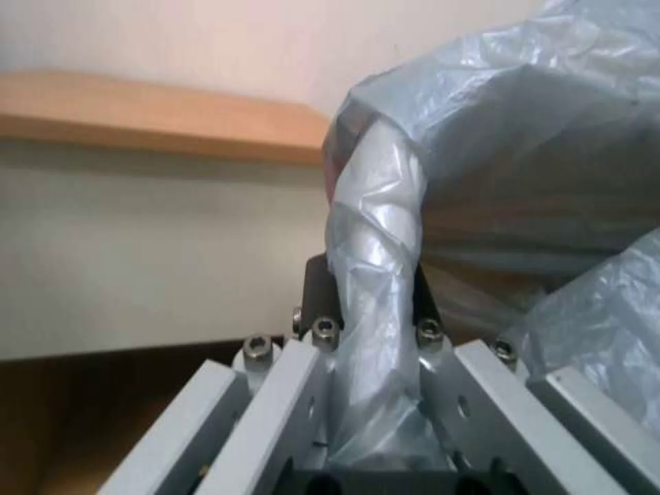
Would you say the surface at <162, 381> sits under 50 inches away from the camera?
Yep

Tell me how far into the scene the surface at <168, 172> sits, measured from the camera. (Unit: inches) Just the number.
10.6

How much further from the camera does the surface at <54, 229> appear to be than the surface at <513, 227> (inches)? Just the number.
3.7

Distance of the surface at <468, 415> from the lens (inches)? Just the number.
3.3

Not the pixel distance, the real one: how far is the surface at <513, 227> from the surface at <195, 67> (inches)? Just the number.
21.9

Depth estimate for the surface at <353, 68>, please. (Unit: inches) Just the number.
25.3

